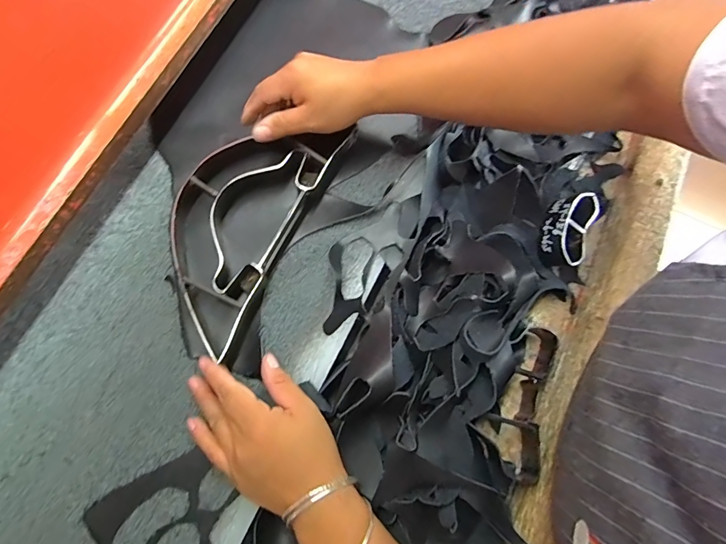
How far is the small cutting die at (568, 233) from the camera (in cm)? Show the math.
Endpoints: (584, 192), (551, 266)
Real span ≈ 8.3 cm
Apparent span = √((584 − 551)² + (266 − 192)²) = 81 px
Focal length ≈ 400 px
Depth = focal length × real span / apparent span = 400 × 8.3 / 81 = 41.0 cm
